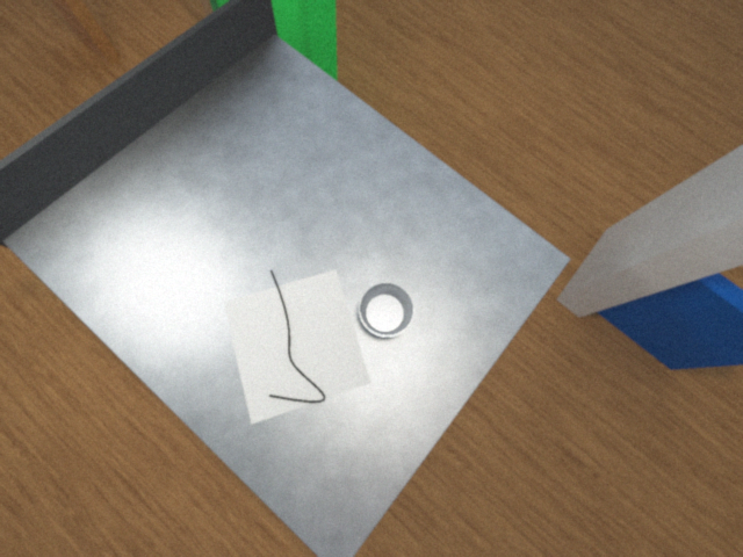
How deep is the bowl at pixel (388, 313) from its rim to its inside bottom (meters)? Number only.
0.045
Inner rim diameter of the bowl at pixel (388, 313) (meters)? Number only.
0.134
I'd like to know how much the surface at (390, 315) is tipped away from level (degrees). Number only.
0
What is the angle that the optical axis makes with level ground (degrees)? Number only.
73
